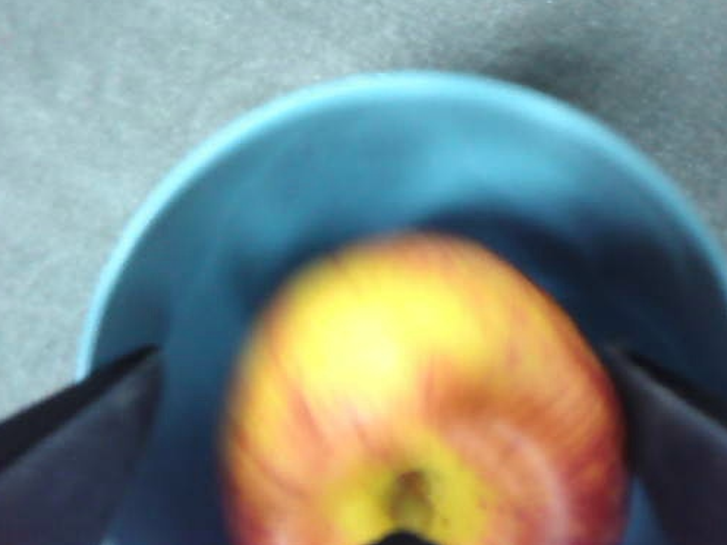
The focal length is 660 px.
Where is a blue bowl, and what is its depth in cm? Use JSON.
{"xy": [343, 160], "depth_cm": 14.2}
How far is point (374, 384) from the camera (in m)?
0.107
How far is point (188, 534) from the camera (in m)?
0.135
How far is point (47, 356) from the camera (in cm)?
18.0
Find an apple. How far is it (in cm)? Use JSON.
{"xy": [415, 391], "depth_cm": 10.6}
